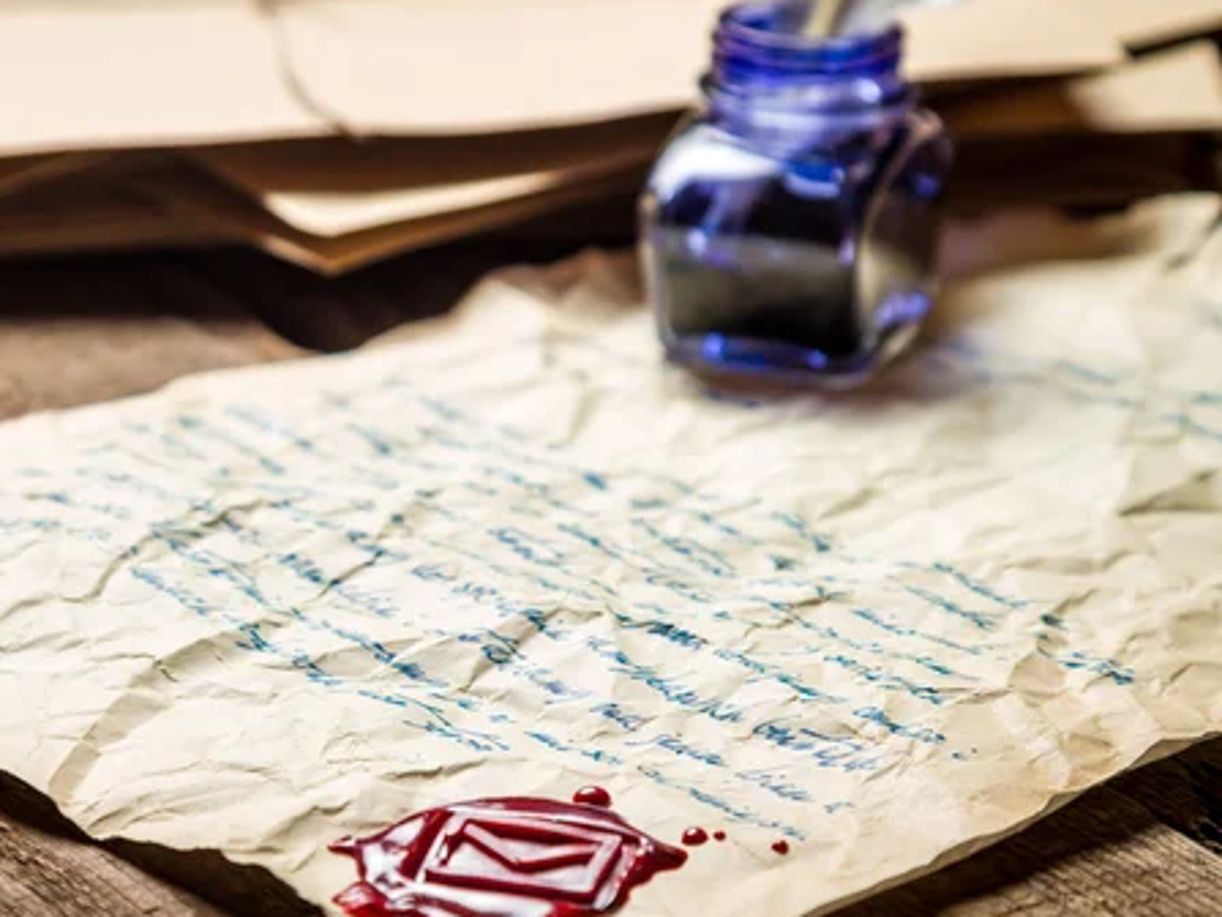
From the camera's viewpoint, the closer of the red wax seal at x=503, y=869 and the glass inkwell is the red wax seal.
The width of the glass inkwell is 5 centimetres.
